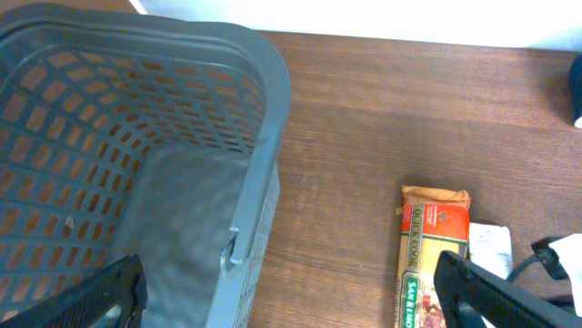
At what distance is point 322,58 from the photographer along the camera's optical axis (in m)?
0.551

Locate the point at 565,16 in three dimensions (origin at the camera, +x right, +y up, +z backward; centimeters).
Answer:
(41.3, 22.3, -44.3)

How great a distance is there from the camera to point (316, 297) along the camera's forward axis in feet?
1.407

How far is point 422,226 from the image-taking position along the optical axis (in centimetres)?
40.9

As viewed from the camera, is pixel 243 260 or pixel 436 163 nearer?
pixel 243 260

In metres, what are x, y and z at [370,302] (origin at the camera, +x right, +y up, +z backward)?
(0.112, -0.197, -0.419)

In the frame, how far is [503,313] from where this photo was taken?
66 mm

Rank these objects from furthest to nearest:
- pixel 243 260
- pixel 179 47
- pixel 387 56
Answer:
pixel 387 56 > pixel 179 47 > pixel 243 260

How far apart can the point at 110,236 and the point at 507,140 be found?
0.632m

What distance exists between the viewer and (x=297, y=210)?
0.471m

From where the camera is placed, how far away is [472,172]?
0.457 metres

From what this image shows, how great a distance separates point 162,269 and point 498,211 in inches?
19.98

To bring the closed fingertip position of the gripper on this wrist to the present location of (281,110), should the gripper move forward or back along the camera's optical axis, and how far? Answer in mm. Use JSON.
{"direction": "forward", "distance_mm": 110}

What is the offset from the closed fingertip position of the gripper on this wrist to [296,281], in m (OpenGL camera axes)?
(0.008, -0.139, -0.344)

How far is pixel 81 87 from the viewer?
337 millimetres

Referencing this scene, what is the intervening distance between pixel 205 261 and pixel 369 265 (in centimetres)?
24.0

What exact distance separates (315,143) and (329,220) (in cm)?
13.1

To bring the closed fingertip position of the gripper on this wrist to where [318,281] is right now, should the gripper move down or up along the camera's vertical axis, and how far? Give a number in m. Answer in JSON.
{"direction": "down", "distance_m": 0.138}

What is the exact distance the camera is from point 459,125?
48.2 centimetres

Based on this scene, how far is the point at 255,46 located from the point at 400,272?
355 mm

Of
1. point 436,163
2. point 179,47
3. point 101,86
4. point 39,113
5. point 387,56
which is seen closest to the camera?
point 179,47

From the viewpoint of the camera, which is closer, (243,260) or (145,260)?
(243,260)

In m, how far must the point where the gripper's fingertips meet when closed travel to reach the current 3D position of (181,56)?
0.232

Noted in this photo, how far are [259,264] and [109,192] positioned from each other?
0.241 metres

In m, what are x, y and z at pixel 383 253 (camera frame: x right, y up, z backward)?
(0.135, -0.132, -0.437)

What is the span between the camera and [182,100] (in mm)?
345
